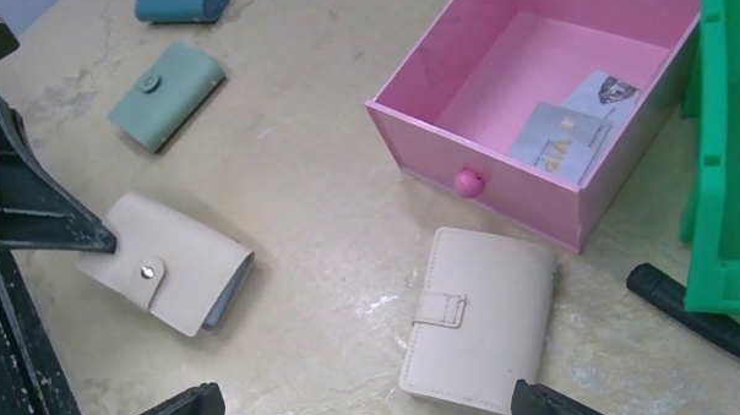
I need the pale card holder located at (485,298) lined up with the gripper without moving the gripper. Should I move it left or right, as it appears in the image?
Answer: Left.
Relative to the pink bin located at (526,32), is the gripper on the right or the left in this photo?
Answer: Left.
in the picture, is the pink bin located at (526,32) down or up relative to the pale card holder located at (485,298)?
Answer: Up.
